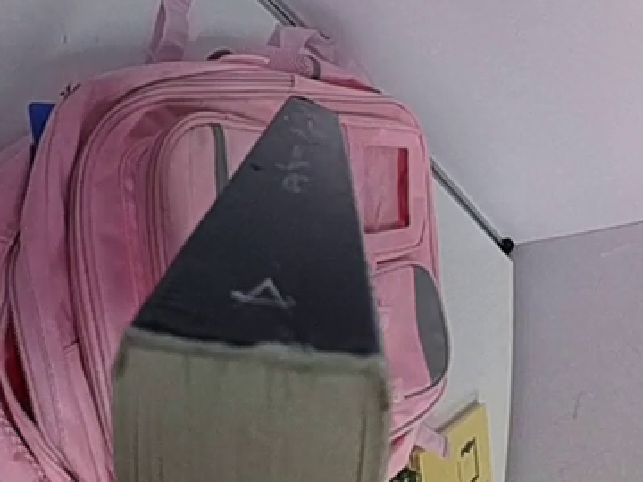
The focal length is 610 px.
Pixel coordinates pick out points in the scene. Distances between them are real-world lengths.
Going straight from pixel (381, 227) to pixel (108, 81) covers 263 mm.
The range from the camera to pixel (0, 381) is 240 mm.
From where the picture was taken, pixel (40, 90) is about 342 mm away.
A straight line from pixel (40, 90) to pixel (588, 297) would be 928 mm long.
